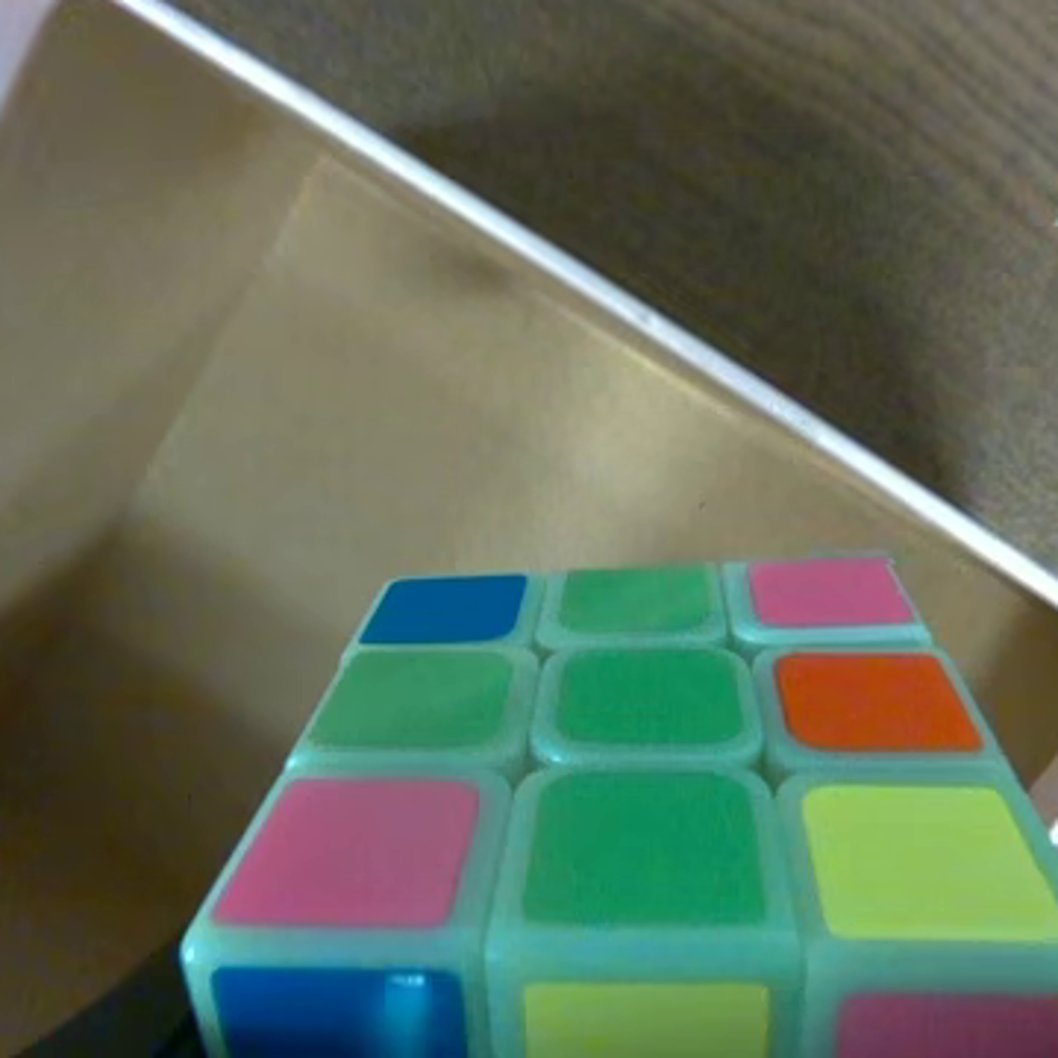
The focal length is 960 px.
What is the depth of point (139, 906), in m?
0.24
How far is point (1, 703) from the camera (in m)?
0.24
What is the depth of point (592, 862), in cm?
6.5
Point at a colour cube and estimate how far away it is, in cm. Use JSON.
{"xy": [650, 909], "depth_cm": 6.1}
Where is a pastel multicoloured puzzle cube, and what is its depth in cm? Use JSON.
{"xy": [871, 709], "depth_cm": 7.8}
